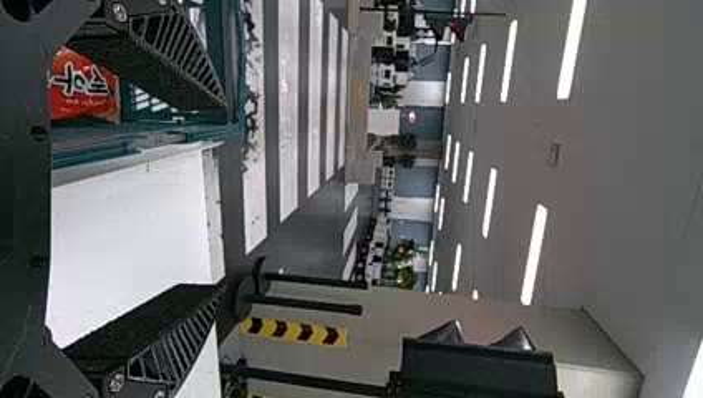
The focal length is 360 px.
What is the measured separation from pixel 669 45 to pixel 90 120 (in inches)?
122.00

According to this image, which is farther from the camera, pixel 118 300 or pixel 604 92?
pixel 604 92

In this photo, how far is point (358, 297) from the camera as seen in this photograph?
3113 millimetres

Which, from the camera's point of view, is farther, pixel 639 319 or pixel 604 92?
pixel 604 92

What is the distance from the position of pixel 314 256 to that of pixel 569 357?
3.154 m

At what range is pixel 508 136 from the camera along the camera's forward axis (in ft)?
18.366

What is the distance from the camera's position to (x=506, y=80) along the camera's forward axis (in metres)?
5.840

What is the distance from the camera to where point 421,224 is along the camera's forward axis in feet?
42.032

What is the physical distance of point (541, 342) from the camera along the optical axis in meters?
2.543

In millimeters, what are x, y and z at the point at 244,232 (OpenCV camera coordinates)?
(-780, 260, 2618)

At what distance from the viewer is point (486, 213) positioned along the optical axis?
21.235ft

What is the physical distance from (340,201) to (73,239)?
616.3cm

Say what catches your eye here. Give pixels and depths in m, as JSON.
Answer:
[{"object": "red-orange bag", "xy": [82, 85], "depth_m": 0.349}]

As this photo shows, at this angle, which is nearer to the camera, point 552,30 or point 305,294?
point 305,294

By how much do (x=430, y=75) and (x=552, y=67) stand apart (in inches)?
338.73

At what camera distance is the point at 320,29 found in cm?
422.0

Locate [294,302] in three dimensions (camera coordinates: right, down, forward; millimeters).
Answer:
(-405, 745, 2537)

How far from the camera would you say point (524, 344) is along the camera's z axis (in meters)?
1.830
